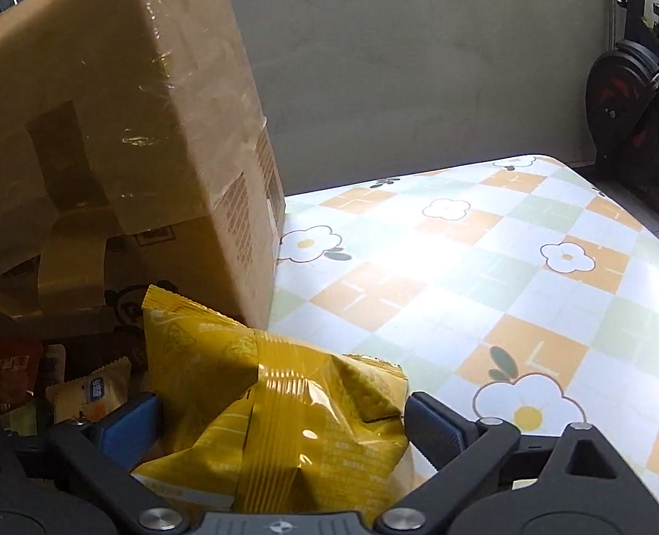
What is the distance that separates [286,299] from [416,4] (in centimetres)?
130.9

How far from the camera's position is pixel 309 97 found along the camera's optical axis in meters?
1.319

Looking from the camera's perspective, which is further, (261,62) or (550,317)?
(261,62)

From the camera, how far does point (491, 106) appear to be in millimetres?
1373

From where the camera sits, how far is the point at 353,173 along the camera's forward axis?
1.489 meters

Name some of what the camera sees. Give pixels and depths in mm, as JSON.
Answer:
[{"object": "flowered tablecloth", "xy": [533, 276], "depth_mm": 248}, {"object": "yellow snack bag", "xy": [278, 404], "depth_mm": 97}]

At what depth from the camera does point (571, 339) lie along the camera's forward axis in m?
0.197

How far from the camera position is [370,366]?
0.414 feet

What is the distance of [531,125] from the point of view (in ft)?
4.649

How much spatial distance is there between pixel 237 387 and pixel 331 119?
4.500 feet

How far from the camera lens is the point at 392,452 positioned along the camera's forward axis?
0.106 m

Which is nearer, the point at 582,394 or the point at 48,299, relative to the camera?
the point at 48,299

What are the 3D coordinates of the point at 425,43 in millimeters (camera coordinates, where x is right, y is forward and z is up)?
(342, 1241, 760)

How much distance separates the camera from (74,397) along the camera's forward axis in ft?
0.603

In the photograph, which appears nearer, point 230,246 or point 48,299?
point 48,299

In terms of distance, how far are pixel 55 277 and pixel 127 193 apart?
5.0cm

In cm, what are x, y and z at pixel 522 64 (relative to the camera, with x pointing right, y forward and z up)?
(72.5, 128.4, 75.4)

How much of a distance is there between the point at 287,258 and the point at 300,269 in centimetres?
2.0
